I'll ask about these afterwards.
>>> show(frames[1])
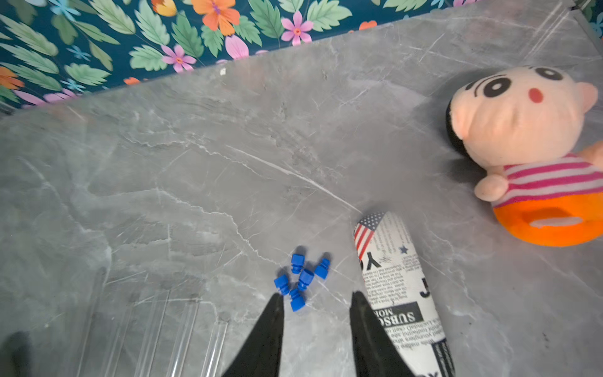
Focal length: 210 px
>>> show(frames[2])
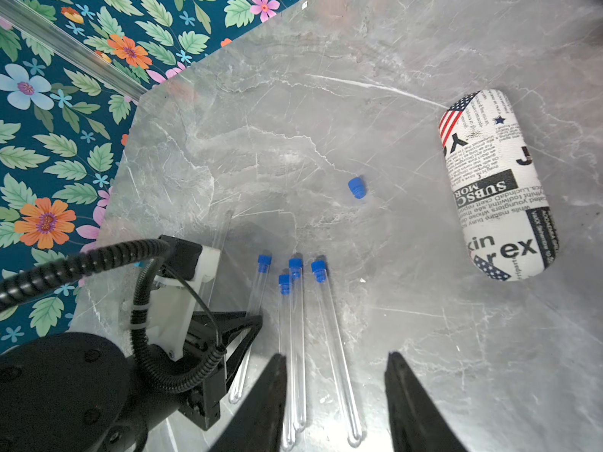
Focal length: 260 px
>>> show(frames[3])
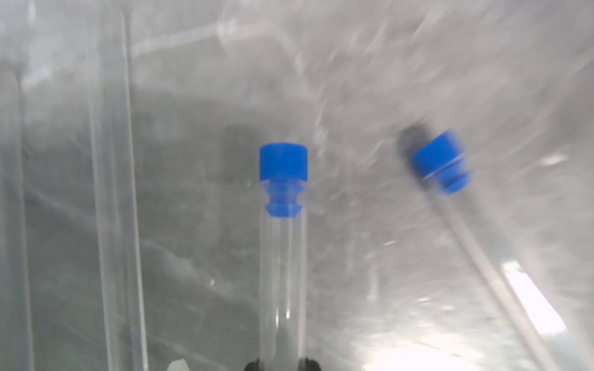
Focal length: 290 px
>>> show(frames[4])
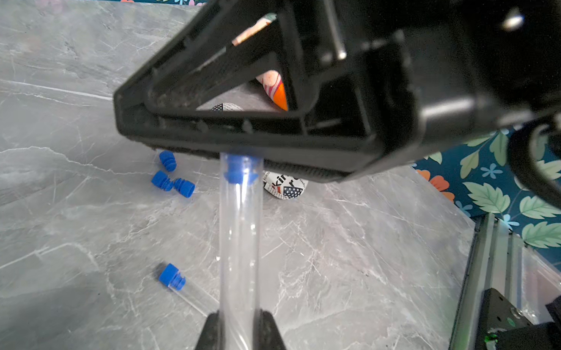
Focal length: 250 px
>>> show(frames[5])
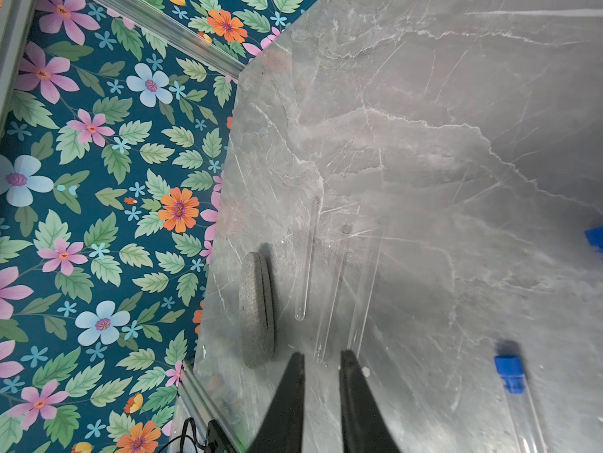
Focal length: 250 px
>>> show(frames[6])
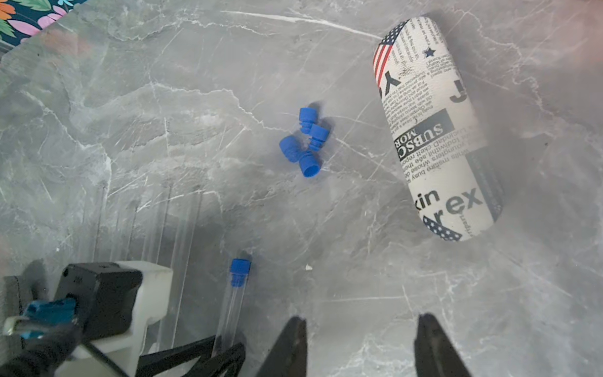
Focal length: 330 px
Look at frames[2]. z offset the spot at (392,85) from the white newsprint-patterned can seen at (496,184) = 122 mm
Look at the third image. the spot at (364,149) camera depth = 125 mm
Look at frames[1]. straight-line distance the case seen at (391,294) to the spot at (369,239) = 52 mm
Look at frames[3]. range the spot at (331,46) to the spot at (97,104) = 106 mm
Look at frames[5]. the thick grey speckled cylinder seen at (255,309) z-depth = 382 mm
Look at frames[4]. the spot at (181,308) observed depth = 204 mm
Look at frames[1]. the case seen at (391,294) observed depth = 205 mm
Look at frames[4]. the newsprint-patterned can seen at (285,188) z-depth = 306 mm
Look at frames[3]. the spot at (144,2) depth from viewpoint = 135 mm
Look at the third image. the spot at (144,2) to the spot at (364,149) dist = 116 mm
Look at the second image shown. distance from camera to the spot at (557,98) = 202 mm
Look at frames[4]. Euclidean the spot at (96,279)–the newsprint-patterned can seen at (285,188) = 204 mm
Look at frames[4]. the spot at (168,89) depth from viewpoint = 83 mm
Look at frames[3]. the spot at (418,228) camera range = 120 mm
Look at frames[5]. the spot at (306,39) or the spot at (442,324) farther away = the spot at (306,39)
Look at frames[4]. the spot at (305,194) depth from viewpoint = 358 mm
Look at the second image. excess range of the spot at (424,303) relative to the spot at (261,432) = 155 mm
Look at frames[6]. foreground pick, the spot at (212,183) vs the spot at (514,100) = the spot at (514,100)
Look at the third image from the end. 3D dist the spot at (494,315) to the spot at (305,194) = 281 mm
